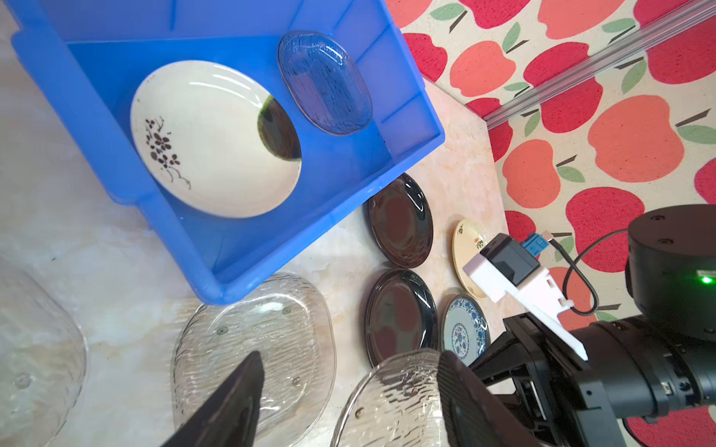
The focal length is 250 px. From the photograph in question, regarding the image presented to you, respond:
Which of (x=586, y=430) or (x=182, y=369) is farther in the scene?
(x=182, y=369)

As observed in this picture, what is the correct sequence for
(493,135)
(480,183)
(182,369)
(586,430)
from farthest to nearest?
(493,135) > (480,183) > (182,369) > (586,430)

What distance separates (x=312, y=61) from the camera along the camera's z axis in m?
0.360

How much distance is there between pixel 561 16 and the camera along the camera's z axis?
53.0cm

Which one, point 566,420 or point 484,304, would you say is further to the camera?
point 484,304

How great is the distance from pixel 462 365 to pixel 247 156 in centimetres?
26.2

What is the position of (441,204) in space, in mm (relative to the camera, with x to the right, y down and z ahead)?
(167, -37, 512)

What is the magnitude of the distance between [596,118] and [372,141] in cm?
61.8

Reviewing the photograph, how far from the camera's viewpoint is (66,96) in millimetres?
124

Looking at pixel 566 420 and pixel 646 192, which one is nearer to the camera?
pixel 566 420

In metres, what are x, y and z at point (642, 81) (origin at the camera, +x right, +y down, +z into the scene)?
(0.640, -0.299, 0.575)

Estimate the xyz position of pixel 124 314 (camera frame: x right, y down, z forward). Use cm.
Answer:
(-18.1, 6.5, 19.2)

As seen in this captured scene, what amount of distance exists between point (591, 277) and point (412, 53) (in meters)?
0.650

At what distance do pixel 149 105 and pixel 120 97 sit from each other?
0.031 m

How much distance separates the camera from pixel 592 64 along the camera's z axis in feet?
2.061

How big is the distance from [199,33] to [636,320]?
46.3 centimetres

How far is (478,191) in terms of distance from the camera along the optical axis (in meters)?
0.638

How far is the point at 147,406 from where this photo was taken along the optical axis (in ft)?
0.622

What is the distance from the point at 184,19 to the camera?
0.236m

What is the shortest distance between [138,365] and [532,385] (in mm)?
300

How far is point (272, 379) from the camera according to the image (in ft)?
0.816

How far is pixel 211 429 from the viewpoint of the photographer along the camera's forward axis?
0.061 meters

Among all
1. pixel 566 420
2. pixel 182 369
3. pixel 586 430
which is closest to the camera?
pixel 586 430
